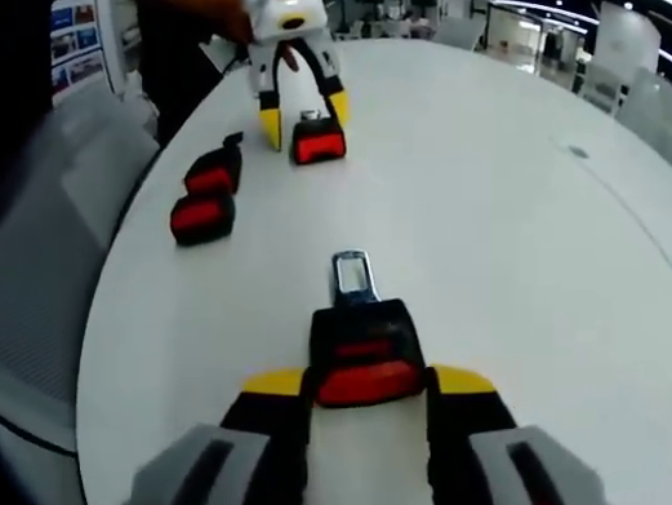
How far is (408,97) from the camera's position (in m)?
0.394

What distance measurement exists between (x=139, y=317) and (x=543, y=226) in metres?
0.330

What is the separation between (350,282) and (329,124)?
17.9cm

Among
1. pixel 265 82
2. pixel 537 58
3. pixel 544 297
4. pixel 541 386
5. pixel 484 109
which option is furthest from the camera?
pixel 537 58

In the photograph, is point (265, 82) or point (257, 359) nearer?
point (257, 359)

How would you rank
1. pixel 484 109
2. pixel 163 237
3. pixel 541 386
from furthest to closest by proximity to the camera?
pixel 484 109 > pixel 163 237 > pixel 541 386

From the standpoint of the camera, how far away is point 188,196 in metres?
0.196

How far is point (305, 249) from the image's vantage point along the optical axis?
0.187 meters

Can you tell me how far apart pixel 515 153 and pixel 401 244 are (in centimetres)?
21.9

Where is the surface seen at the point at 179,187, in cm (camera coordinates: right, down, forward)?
(-17.9, -7.2, 26.8)

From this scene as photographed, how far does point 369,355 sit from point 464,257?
10.5cm

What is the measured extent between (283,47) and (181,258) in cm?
25.3

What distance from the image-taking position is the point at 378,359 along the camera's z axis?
105mm

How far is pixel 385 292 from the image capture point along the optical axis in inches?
6.26

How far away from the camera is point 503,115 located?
344 millimetres

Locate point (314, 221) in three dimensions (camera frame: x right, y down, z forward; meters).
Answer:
(-0.017, -0.023, 0.205)

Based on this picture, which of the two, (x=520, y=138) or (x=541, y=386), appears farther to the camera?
(x=520, y=138)

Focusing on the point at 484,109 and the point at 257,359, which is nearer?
the point at 257,359

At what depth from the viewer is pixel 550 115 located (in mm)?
370

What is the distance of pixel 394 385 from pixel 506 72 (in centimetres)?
98.7

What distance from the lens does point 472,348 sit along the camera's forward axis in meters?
0.130

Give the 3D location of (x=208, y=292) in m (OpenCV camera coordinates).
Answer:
(-0.087, 0.027, 0.170)

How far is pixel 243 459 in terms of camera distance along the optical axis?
51 millimetres
